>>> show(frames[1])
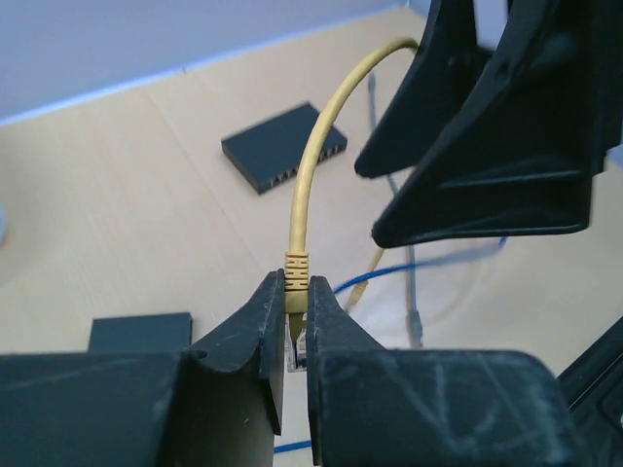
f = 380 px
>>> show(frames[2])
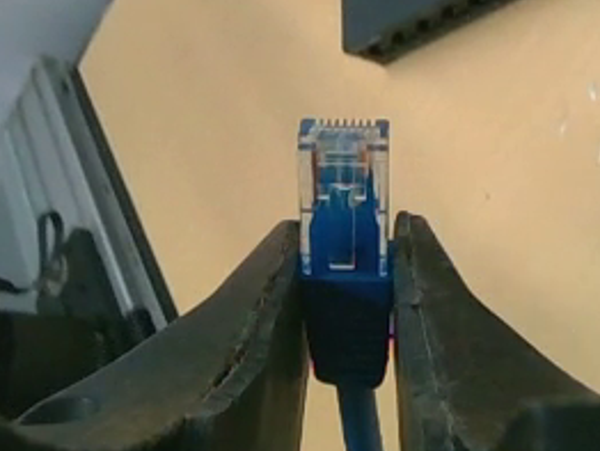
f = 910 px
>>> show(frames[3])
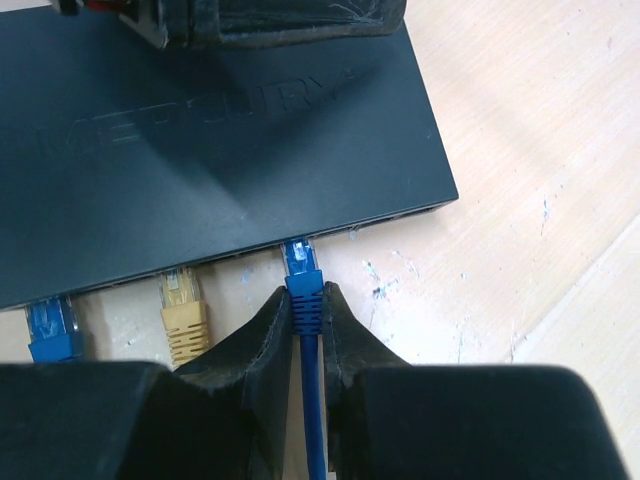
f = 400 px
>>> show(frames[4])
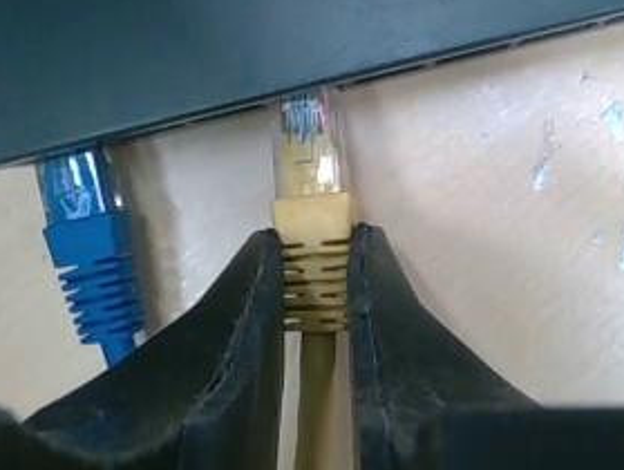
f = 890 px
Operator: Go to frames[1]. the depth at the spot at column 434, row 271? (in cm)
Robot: 48.9 cm
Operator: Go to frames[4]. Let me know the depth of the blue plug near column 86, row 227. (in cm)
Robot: 15.4 cm
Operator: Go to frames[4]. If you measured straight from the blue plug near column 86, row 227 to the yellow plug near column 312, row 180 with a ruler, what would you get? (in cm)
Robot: 4.1 cm
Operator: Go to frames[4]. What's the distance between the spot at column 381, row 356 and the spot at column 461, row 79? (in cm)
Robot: 7.6 cm
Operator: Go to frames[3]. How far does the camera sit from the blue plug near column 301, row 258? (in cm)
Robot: 14.0 cm
